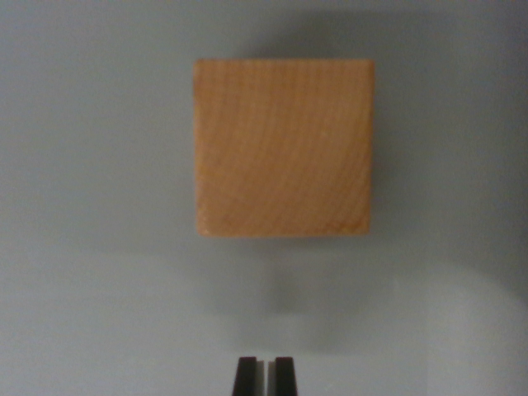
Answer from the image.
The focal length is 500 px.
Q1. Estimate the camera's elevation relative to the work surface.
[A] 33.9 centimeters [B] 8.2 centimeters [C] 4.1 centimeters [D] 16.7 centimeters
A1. D

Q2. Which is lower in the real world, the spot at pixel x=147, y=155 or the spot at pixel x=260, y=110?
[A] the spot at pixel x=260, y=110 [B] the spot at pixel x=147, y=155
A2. B

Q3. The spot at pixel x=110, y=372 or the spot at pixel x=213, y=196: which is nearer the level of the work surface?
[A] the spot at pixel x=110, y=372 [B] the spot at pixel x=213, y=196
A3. A

